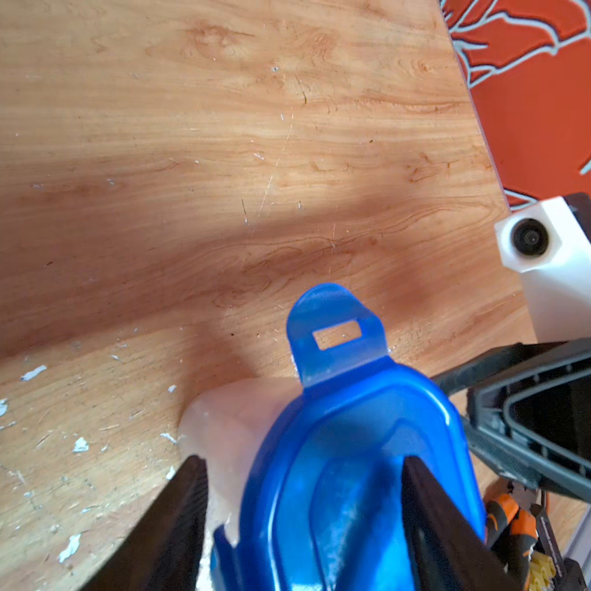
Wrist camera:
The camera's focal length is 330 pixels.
### how far forward must the claw go to be level with the blue lid
I need it in centimetres. Just the number.
0.6

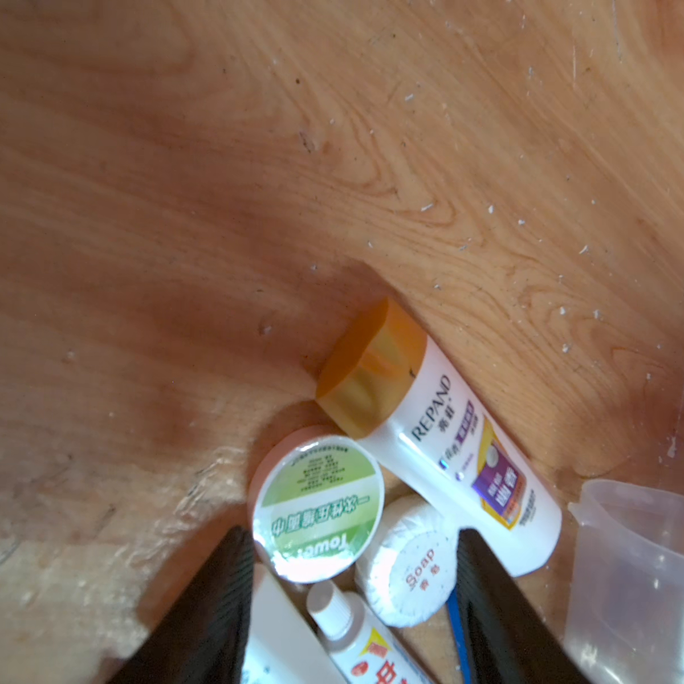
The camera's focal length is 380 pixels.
### how far forward must the claw go to be level with the amber cap
I need it in centimetres. Just the number.
3.3

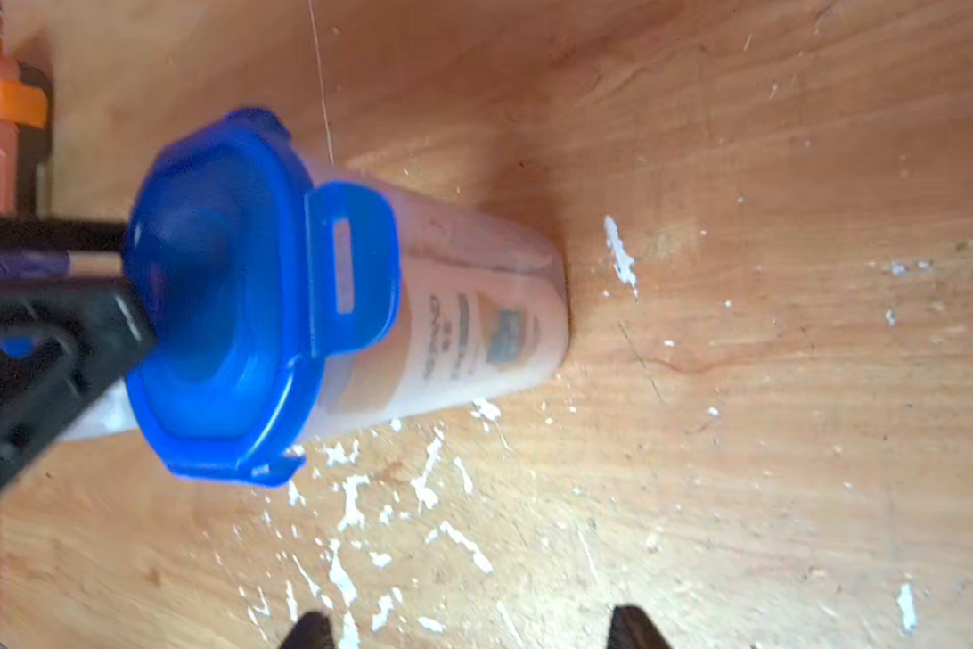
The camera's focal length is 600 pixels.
### how far forward must the claw go to be level with the blue tabbed lid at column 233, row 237
I need it in centimetres. Just the number.
7.1

